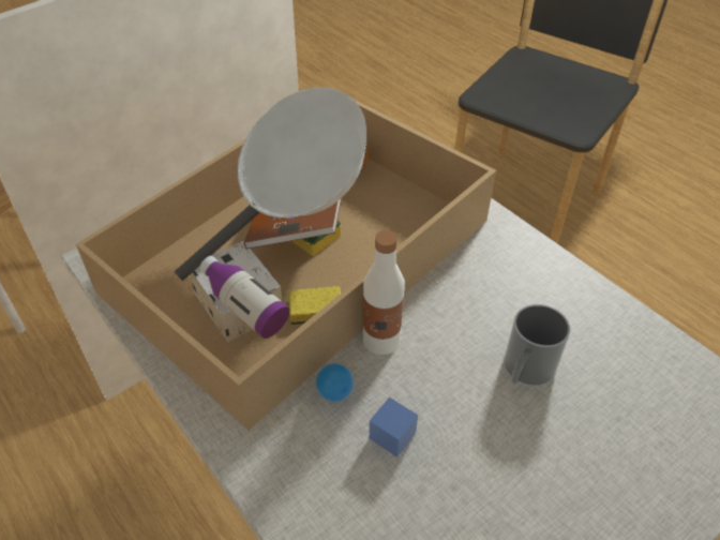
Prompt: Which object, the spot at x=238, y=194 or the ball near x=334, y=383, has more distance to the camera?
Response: spot at x=238, y=194

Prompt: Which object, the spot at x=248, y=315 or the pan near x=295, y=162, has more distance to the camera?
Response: pan near x=295, y=162

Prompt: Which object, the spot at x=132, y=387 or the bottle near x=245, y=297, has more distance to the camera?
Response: spot at x=132, y=387

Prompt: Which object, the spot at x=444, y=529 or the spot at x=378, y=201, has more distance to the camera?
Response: spot at x=378, y=201

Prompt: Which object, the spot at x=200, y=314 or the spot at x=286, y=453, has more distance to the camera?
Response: spot at x=200, y=314

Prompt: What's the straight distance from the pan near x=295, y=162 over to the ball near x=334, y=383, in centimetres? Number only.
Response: 39.7

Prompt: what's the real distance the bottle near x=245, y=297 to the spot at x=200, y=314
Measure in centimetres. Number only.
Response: 17.1

